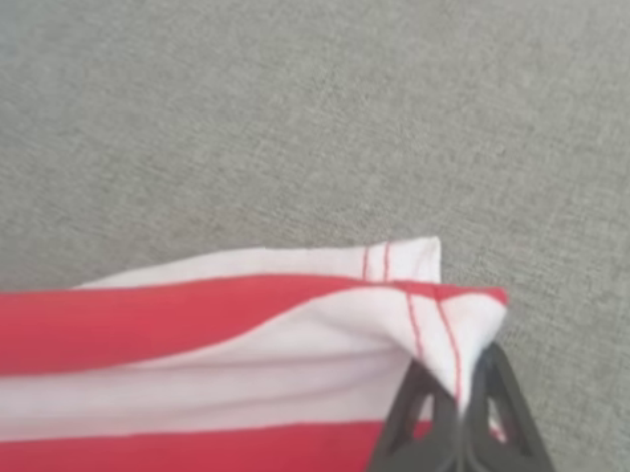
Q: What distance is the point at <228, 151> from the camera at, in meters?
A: About 0.194 m.
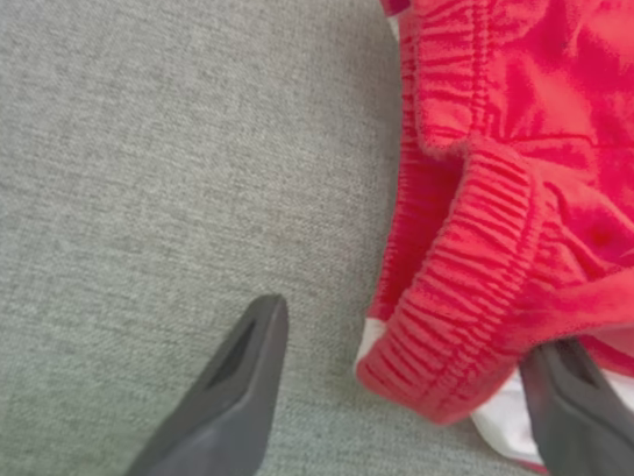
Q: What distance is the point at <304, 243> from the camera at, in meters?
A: About 0.137 m.
